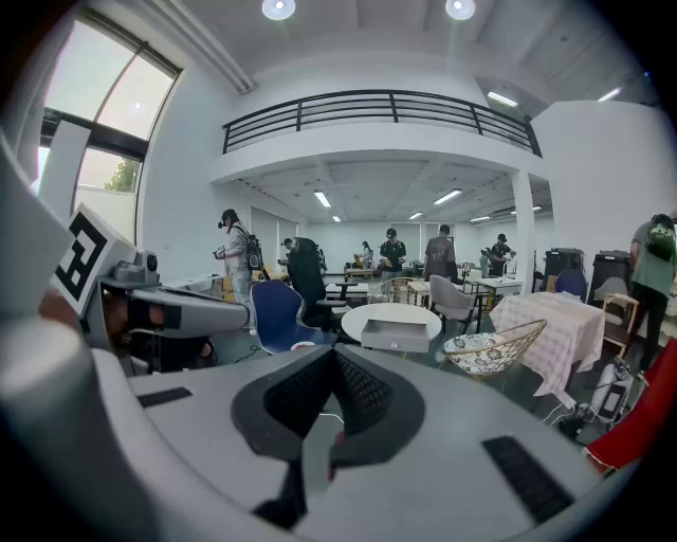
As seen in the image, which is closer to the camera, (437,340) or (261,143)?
(437,340)

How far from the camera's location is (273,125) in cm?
209.5

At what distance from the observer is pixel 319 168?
102.44 inches

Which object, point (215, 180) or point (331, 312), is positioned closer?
point (331, 312)

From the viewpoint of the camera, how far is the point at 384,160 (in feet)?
8.175

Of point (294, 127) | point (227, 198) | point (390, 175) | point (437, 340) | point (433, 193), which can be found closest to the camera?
point (437, 340)

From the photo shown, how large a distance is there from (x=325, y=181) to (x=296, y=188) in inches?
37.29

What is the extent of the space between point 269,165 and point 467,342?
9.849ft

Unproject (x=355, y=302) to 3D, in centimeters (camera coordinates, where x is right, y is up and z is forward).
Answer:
(25.2, -46.3, 219.5)

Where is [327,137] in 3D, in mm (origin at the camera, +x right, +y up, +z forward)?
(-144, 1820, 1837)

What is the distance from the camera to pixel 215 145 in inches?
80.14

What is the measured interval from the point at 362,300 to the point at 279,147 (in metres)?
2.523

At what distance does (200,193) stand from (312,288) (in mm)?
2575

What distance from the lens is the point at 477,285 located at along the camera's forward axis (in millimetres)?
2272

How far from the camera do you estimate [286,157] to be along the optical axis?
1.960 metres

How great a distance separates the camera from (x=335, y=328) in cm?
129.5

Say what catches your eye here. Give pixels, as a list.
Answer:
- box (396, 335)

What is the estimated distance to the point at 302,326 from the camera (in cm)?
121.9
